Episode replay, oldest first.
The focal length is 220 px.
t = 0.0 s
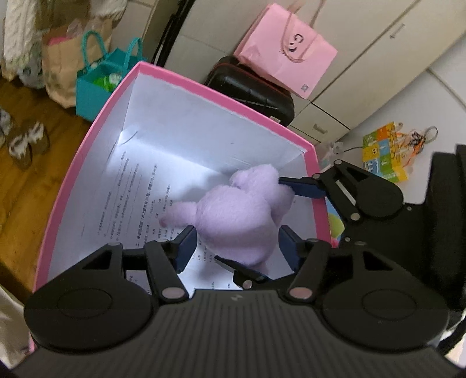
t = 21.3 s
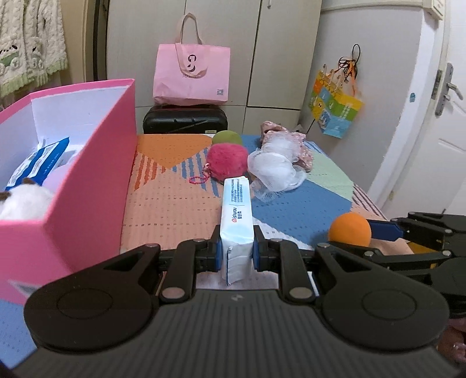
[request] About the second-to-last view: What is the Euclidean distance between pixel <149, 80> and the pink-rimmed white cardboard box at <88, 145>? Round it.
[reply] ~0.09 m
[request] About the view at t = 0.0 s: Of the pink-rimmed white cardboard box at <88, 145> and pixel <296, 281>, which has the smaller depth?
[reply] That would be pixel <296, 281>.
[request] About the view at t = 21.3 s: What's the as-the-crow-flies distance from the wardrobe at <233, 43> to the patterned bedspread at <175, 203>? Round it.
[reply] My estimate is 0.92 m.
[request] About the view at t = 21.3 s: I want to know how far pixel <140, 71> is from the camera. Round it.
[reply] About 0.83 m from the camera.
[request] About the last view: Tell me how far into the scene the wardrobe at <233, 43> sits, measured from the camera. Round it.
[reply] 0.87 m from the camera.
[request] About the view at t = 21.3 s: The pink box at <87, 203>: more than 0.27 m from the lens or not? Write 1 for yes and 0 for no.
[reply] 0
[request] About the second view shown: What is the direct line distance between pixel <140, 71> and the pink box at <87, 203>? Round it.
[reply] Estimated: 0.95 m.
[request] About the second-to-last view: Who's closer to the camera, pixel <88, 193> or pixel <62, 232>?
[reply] That would be pixel <62, 232>.
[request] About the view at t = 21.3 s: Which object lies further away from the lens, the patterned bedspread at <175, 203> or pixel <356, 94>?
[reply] Pixel <356, 94> is farther.
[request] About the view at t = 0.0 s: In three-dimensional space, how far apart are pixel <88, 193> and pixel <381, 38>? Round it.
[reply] About 1.09 m, straight-line.
